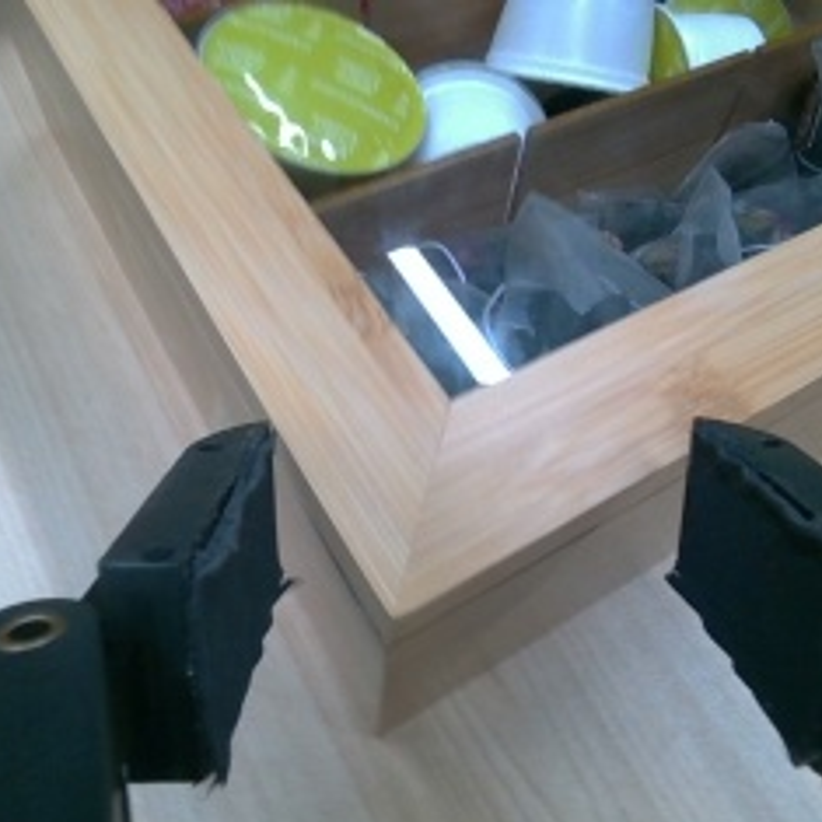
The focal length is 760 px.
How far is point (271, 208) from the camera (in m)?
0.134
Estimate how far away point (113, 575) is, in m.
0.066
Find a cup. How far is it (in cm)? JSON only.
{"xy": [568, 43], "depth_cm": 19.6}
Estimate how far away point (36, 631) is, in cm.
6.5
